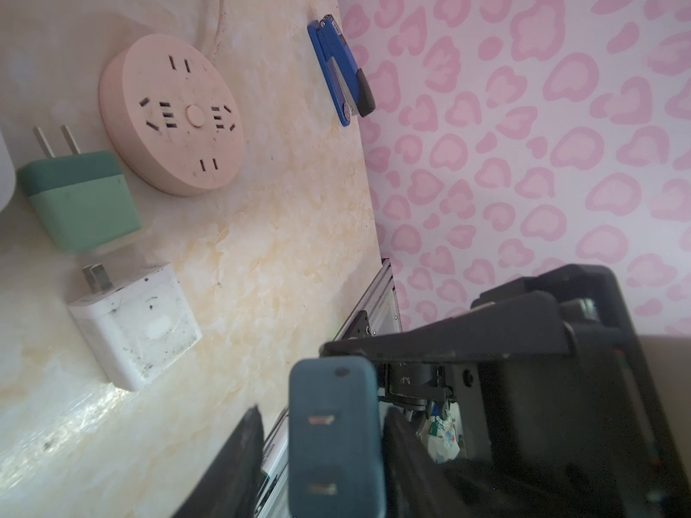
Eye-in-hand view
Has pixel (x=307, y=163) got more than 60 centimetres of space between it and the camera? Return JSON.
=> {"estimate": false}
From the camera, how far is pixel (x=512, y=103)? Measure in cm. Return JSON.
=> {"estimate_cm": 55}
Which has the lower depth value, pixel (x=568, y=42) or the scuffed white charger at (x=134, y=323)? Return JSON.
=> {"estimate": "scuffed white charger at (x=134, y=323)"}
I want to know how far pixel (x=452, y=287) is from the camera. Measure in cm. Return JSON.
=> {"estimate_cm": 71}
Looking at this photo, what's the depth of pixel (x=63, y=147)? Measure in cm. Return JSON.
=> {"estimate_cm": 16}
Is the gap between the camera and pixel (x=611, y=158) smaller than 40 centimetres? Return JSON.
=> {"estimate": false}
